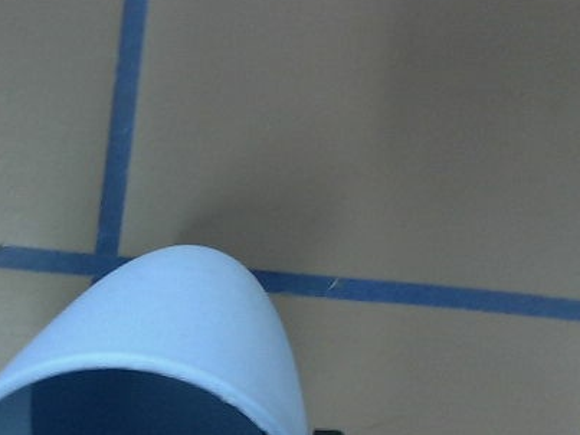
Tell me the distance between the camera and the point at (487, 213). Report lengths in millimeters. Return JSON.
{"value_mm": 311}
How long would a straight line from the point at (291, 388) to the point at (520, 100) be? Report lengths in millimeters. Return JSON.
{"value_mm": 195}
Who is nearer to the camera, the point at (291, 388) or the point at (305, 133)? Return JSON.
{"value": "point at (291, 388)"}
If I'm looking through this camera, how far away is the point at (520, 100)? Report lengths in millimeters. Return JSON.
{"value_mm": 305}
